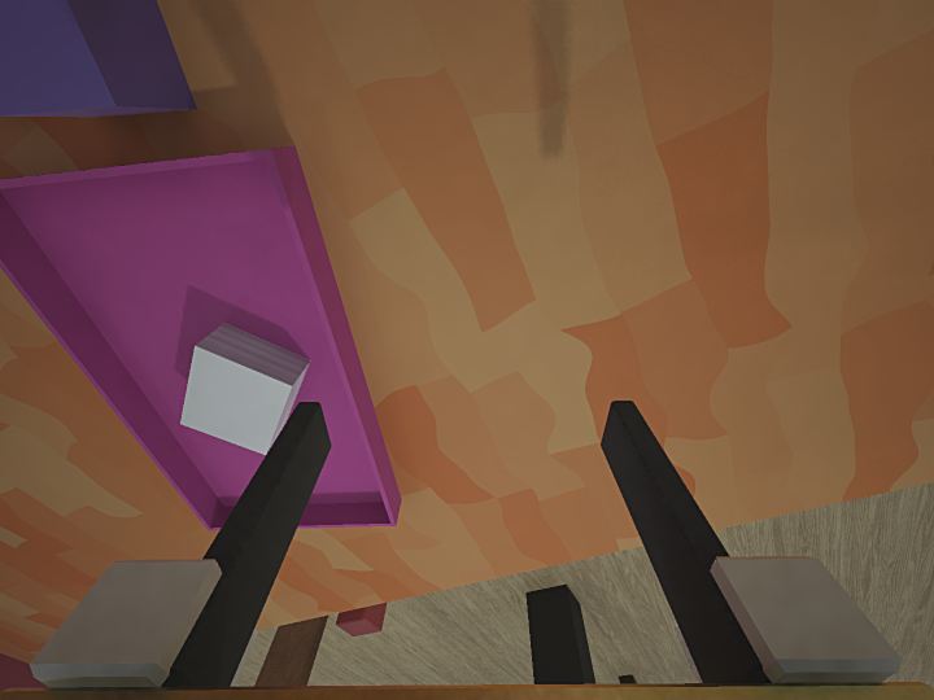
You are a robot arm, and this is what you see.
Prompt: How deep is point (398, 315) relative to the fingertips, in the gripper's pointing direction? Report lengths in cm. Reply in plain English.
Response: About 7.1 cm, forward only.

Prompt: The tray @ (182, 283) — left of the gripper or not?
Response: Yes

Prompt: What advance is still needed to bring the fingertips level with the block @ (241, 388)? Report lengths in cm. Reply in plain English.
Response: 5.1 cm along the approach axis.

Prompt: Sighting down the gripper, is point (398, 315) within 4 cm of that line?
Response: Yes

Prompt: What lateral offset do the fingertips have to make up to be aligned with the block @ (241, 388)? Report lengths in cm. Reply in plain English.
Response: It's 9.7 cm left.

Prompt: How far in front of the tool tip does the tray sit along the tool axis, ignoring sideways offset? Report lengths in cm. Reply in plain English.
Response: The tray is 7.2 cm ahead.

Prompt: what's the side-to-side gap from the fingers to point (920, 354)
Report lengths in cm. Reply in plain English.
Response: For point (920, 354): 20.4 cm right.

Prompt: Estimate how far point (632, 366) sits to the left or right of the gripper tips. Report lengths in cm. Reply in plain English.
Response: 7.9 cm right.

